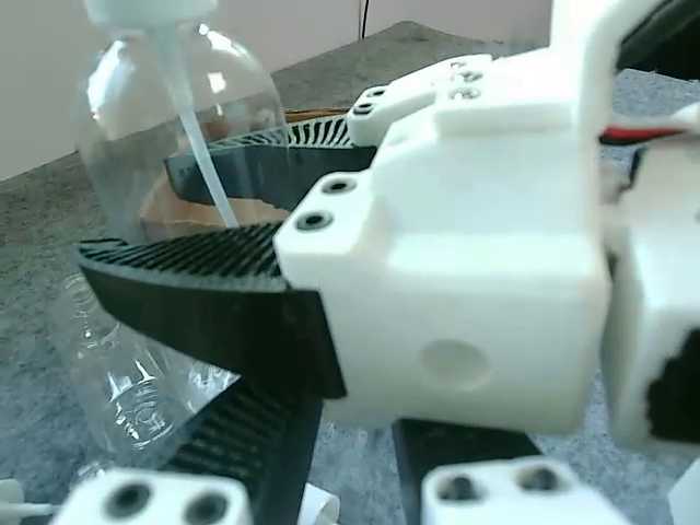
Prompt: quick check: pixel (662,501) or pixel (78,401) closer to cam?
Response: pixel (662,501)

Prompt: quick check: pixel (47,416) or pixel (609,249) closer to cam?
Response: pixel (609,249)

Prompt: quick check: pixel (232,338) or pixel (16,273) closer to cam?
Response: pixel (232,338)

Prompt: Distance from camera to pixel (65,366): does it exceed 19 cm?
Response: yes

Prompt: Between pixel (47,416) and pixel (609,249), what's the distance (centimetres)? Number only.
Response: 26.7

Prompt: Checking: how far is pixel (78,401) from pixel (232,338) (centimetres)? Number only.
Response: 21.1

